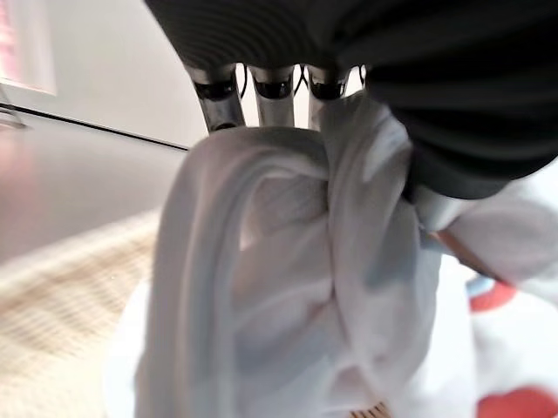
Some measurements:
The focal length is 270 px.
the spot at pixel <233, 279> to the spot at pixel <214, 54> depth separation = 0.9 inches
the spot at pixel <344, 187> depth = 3.5 inches
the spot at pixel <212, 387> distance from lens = 3.4 inches
